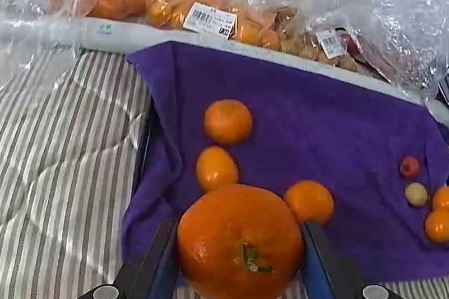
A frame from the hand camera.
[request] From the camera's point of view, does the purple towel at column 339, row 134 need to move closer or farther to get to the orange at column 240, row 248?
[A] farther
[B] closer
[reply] [B] closer
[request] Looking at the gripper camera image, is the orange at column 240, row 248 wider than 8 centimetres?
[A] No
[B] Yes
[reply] [A] No
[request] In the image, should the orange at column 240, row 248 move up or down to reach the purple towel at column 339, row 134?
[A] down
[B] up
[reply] [B] up
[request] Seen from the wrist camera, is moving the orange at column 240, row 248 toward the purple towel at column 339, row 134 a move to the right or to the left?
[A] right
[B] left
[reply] [A] right
